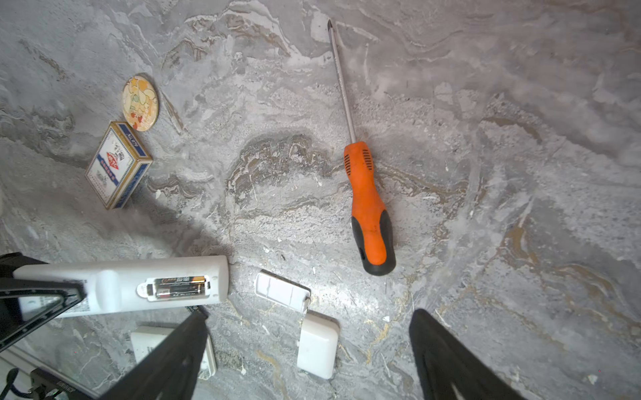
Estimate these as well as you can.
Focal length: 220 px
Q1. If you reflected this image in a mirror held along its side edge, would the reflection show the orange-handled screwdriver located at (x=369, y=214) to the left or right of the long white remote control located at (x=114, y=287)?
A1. left

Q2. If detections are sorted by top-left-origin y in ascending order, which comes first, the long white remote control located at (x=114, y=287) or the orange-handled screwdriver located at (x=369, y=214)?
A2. the orange-handled screwdriver

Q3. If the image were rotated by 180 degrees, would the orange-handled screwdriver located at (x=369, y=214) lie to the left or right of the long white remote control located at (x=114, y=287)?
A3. left

